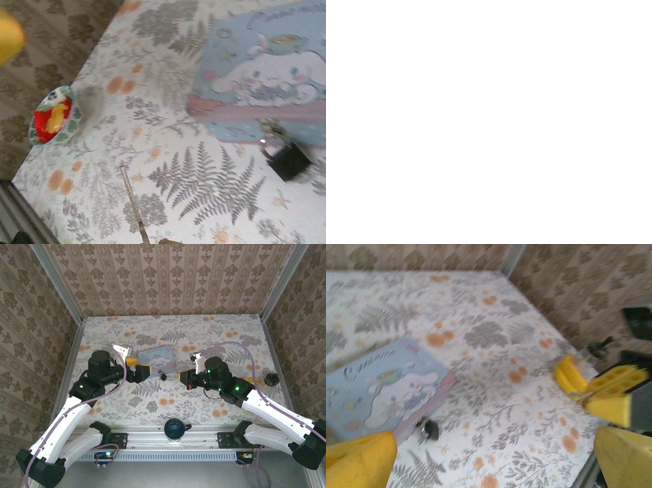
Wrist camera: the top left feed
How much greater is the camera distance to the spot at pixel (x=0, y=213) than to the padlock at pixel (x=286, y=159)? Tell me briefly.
29.9 centimeters more distance.
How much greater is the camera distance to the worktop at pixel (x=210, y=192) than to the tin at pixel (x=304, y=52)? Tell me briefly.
6.8 centimeters more distance.
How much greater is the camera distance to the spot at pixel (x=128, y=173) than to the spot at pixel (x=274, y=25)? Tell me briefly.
12.5 centimeters more distance.
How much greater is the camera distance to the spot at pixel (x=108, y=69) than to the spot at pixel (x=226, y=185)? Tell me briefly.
26.3 centimeters more distance.
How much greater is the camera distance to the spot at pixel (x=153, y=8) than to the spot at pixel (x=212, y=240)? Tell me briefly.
29.5 centimeters more distance.
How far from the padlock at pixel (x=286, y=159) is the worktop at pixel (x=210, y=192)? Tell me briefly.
That's roughly 9.6 centimeters.
